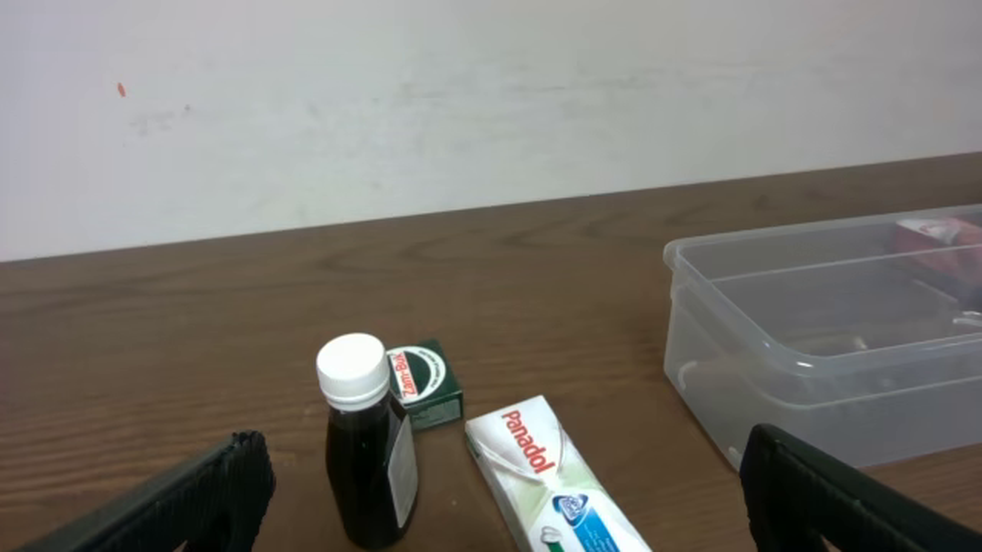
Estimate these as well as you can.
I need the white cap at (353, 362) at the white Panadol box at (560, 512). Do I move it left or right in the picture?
right

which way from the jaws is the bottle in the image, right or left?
left

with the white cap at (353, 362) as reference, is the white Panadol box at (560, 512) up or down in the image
down

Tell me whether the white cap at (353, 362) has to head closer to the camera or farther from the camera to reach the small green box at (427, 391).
farther

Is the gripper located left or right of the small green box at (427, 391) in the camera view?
right

